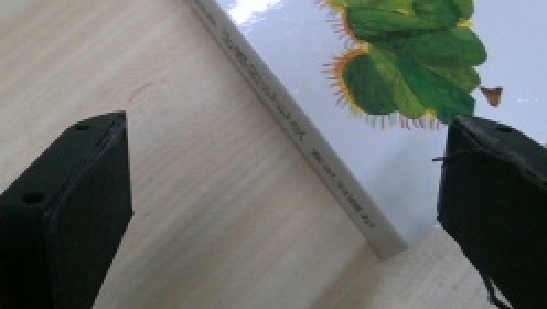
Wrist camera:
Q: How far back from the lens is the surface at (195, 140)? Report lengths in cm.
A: 13.2 centimeters
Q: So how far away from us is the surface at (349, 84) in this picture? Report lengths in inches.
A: 5.0 inches
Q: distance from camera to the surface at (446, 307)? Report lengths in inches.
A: 4.9 inches
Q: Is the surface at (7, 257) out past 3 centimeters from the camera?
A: Yes
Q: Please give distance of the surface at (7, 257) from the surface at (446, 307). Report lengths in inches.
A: 4.0 inches
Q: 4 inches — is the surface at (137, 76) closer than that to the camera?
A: No
